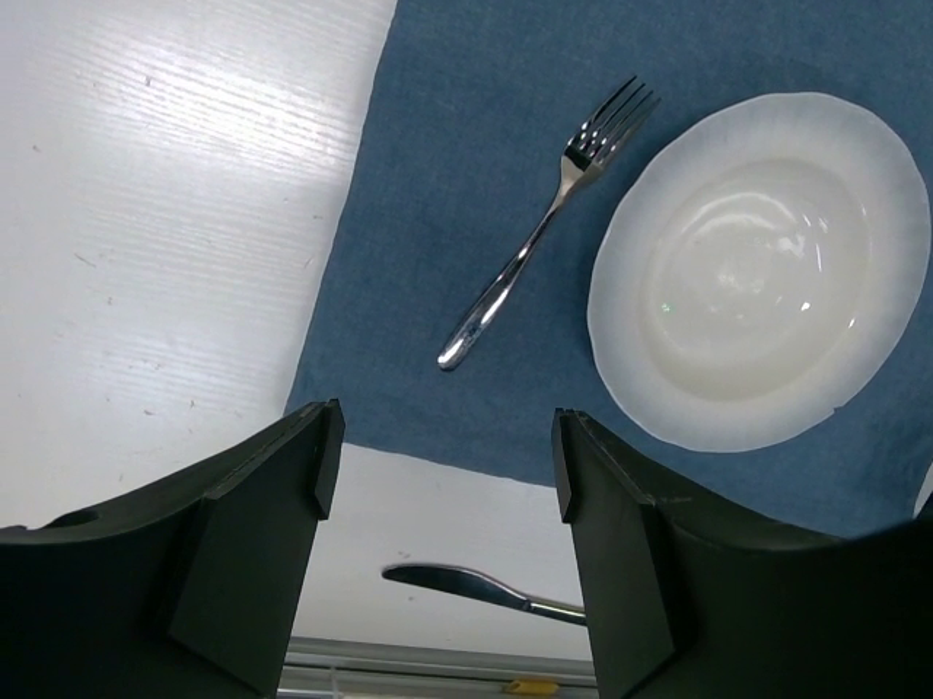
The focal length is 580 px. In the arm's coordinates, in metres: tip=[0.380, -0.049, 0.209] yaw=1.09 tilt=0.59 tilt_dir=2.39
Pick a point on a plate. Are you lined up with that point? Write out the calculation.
Plate: pixel (760, 273)
Going straight down, the gripper lands at: (399, 283)
Gap right in the picture ≈ 0.221 m
Gap up in the picture ≈ 0.004 m
Picture right, in the arm's axes = (cos(yaw), sin(yaw)) = (cos(1.09), sin(1.09)) = (0.462, 0.887)
Picture up, in the arm's axes = (-sin(yaw), cos(yaw)) = (-0.887, 0.462)
Move = gap right × picture right + gap up × picture up = 0.221 × (0.462, 0.887) + 0.004 × (-0.887, 0.462) = (0.099, 0.198) m
Target = tip + move = (0.380, -0.049) + (0.099, 0.198) = (0.479, 0.149) m
Length of the move = √(0.099² + 0.198²) = 0.221 m
Lined up (within 0.02 m)? 0.221 ≥ 0.02, so no
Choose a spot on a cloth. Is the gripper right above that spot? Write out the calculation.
Cloth: pixel (484, 88)
Going straight down, the gripper lands at: (399, 283)
Gap right in the picture ≈ 0.046 m
Gap up in the picture ≈ 0.102 m
Picture right, in the arm's axes = (cos(yaw), sin(yaw)) = (cos(1.09), sin(1.09)) = (0.462, 0.887)
Picture up, in the arm's axes = (-sin(yaw), cos(yaw)) = (-0.887, 0.462)
Move = gap right × picture right + gap up × picture up = 0.046 × (0.462, 0.887) + 0.102 × (-0.887, 0.462) = (-0.069, 0.088) m
Target = tip + move = (0.380, -0.049) + (-0.069, 0.088) = (0.311, 0.039) m
Length of the move = √((-0.069)² + 0.088²) = 0.112 m
Lined up (within 0.02 m)? 0.112 ≥ 0.02, so no
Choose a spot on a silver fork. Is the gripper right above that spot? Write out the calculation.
Silver fork: pixel (601, 137)
Going straight down, the gripper lands at: (399, 283)
Gap right in the picture ≈ 0.112 m
Gap up in the picture ≈ 0.080 m
Picture right, in the arm's axes = (cos(yaw), sin(yaw)) = (cos(1.09), sin(1.09)) = (0.462, 0.887)
Picture up, in the arm's axes = (-sin(yaw), cos(yaw)) = (-0.887, 0.462)
Move = gap right × picture right + gap up × picture up = 0.112 × (0.462, 0.887) + 0.080 × (-0.887, 0.462) = (-0.019, 0.136) m
Target = tip + move = (0.380, -0.049) + (-0.019, 0.136) = (0.361, 0.087) m
Length of the move = √((-0.019)² + 0.136²) = 0.137 m
Lined up (within 0.02 m)? 0.137 ≥ 0.02, so no
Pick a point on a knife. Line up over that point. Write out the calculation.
Knife: pixel (458, 581)
Going straight down, the gripper lands at: (399, 283)
Gap right in the picture ≈ 0.038 m
Gap up in the picture ≈ -0.223 m
Picture right, in the arm's axes = (cos(yaw), sin(yaw)) = (cos(1.09), sin(1.09)) = (0.462, 0.887)
Picture up, in the arm's axes = (-sin(yaw), cos(yaw)) = (-0.887, 0.462)
Move = gap right × picture right + gap up × picture up = 0.038 × (0.462, 0.887) + (-0.223) × (-0.887, 0.462) = (0.215, -0.069) m
Target = tip + move = (0.380, -0.049) + (0.215, -0.069) = (0.595, -0.118) m
Length of the move = √(0.215² + (-0.069)²) = 0.226 m
Lined up before moving (within 0.02 m)? 0.226 ≥ 0.02, so no
